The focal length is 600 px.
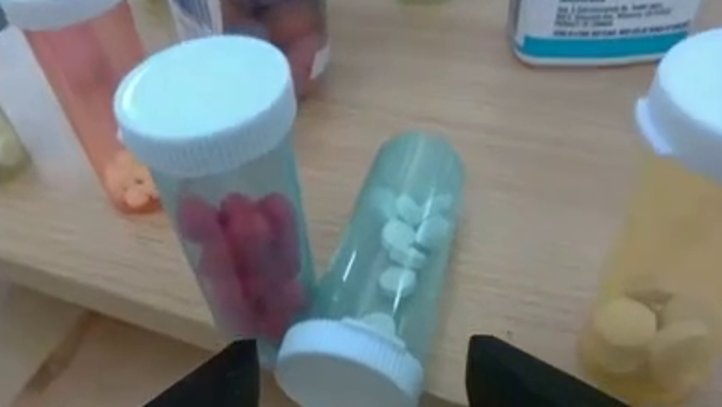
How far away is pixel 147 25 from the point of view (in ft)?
0.777

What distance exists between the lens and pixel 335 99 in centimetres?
18.9

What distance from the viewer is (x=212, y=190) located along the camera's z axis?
0.286ft

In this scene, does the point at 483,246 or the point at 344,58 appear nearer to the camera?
the point at 483,246

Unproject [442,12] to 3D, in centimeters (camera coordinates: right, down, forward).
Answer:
(2.8, -6.7, 22.3)

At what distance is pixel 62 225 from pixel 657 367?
14.5cm

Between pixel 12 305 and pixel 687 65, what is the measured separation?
20.4 cm

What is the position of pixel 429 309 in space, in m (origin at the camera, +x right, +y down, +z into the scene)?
(0.014, 0.022, 0.123)

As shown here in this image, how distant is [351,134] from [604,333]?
0.092 metres

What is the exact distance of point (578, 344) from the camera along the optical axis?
12.2 cm

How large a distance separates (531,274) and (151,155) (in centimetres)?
8.9

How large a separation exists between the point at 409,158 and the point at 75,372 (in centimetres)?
12.1

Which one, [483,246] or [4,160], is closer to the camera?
[483,246]

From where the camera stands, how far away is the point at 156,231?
6.05 inches

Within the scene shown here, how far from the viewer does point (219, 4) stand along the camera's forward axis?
0.520 feet

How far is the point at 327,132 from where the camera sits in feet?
0.584

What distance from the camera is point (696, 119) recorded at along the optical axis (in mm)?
75

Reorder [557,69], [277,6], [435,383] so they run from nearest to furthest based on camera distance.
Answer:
[435,383] < [277,6] < [557,69]

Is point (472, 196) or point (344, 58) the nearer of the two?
point (472, 196)

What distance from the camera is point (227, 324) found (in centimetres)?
11.6

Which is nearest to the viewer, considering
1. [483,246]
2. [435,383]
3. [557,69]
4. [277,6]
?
[435,383]

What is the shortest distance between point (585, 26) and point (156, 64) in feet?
0.437

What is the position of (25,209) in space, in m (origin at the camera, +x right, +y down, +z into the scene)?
(-0.096, 0.001, 0.164)
